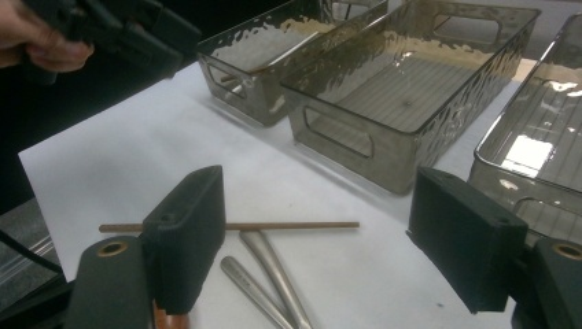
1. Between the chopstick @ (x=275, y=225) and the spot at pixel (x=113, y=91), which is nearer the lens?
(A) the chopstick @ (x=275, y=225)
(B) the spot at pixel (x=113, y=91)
A
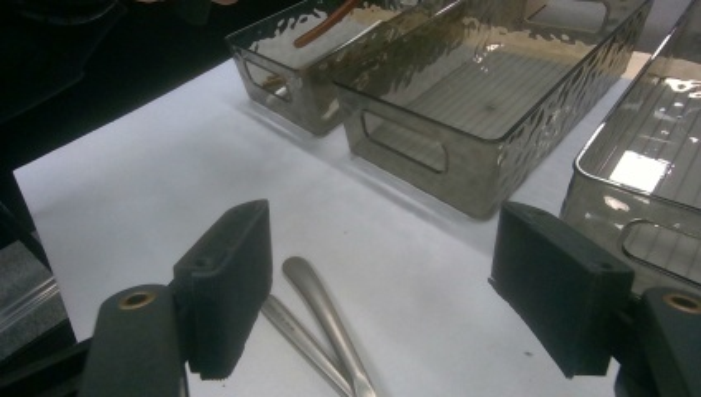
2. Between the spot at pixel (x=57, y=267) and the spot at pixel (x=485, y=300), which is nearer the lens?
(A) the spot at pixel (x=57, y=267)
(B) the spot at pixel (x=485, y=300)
B
